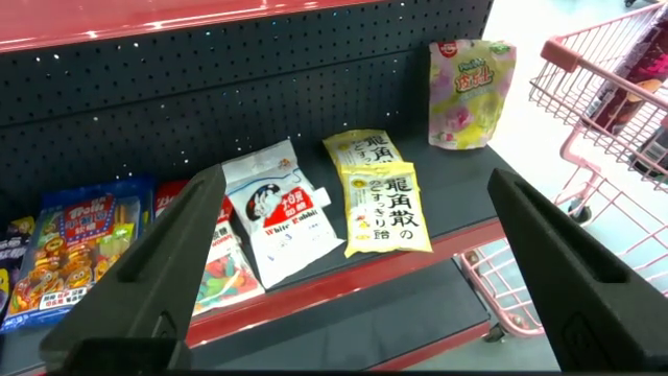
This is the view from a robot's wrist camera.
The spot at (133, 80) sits 19.9in from the camera.
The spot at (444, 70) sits 24.4in from the camera.
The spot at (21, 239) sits 21.4in from the camera.
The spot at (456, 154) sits 27.1in from the camera.
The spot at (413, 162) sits 26.2in from the camera.
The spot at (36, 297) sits 17.8in from the camera.
